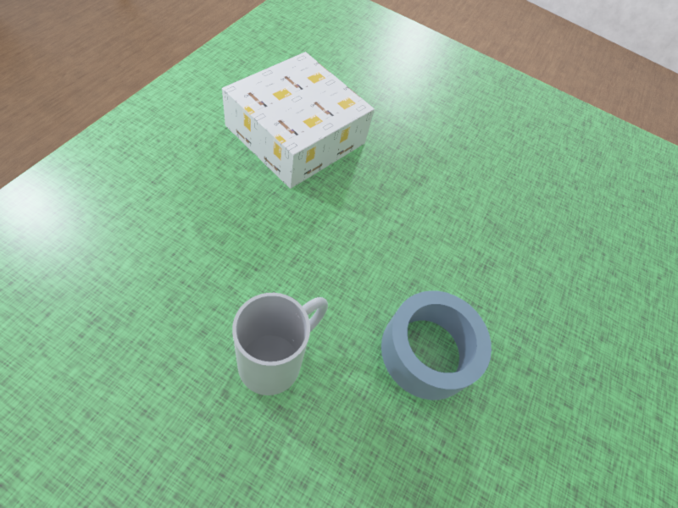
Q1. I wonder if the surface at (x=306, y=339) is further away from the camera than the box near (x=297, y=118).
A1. No

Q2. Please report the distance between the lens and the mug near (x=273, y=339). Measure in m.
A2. 0.472 metres

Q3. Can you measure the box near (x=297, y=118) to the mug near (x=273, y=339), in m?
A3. 0.285 metres

